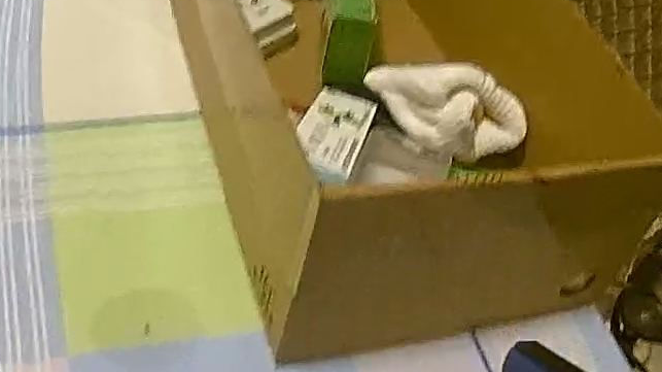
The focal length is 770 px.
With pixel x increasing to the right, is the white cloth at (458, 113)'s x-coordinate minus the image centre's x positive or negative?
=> positive
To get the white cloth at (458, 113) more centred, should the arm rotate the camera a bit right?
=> yes
